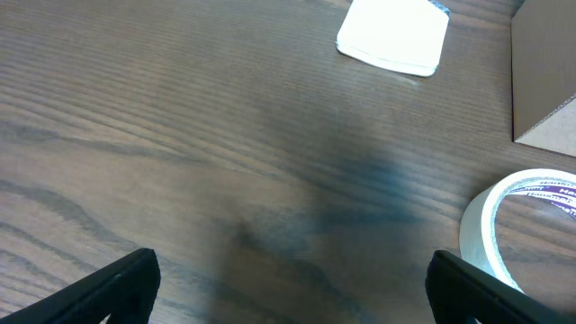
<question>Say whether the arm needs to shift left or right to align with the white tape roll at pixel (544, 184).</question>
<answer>right</answer>
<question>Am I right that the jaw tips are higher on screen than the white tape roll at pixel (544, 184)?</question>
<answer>no</answer>
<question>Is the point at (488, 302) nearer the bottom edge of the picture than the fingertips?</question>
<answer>yes</answer>
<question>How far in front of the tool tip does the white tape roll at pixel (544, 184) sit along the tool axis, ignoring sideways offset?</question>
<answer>7.7 centimetres</answer>
